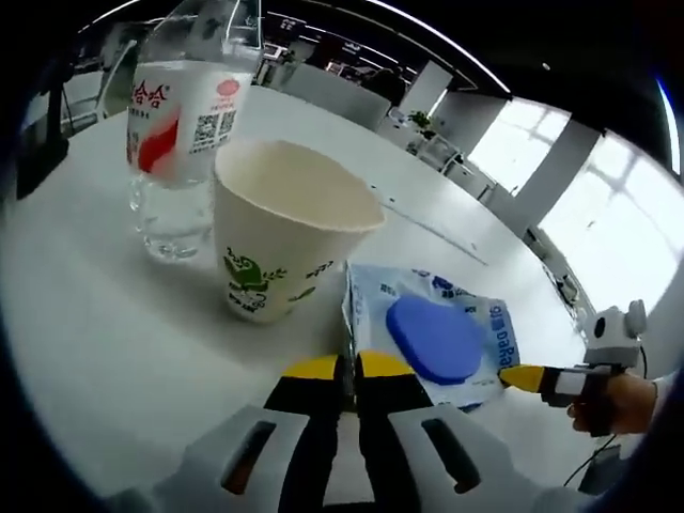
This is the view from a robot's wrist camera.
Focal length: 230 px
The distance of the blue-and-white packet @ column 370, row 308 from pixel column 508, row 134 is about 167.2 inches.
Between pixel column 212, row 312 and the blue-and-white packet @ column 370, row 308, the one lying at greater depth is the blue-and-white packet @ column 370, row 308.
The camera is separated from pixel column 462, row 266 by 11.8 inches.
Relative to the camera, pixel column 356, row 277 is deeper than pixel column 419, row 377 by 1.4 inches.
